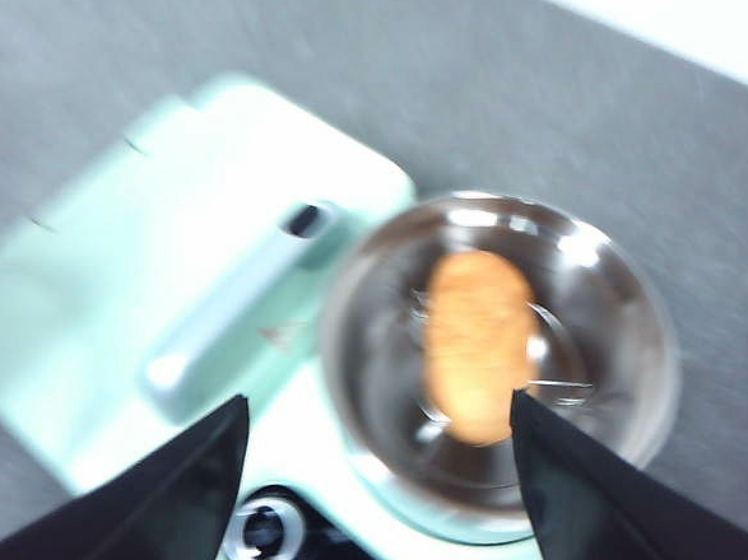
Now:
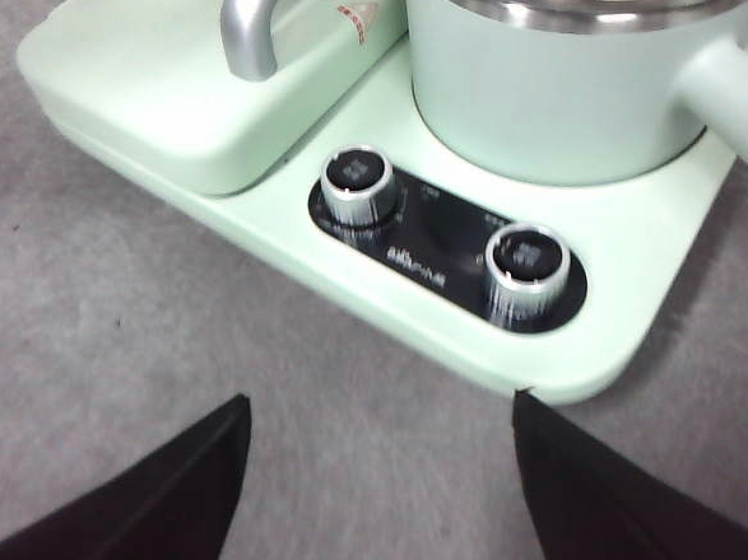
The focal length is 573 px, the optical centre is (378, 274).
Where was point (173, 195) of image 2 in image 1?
hidden
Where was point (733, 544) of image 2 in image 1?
on the gripper
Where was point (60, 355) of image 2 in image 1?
out of view
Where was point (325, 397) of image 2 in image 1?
out of view
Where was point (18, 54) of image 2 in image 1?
out of view
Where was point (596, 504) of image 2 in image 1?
on the gripper
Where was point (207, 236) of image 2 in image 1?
hidden
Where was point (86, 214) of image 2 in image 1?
[8, 450]
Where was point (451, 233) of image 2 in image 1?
out of view
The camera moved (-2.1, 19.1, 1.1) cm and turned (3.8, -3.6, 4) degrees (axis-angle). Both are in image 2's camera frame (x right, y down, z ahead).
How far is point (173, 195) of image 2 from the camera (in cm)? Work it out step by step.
In image 1: hidden, so can't triangulate
Depth ≈ 29.9 cm
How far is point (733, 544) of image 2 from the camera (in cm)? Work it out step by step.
In image 1: it moves with the camera, so can't triangulate
Depth ≈ 6.9 cm
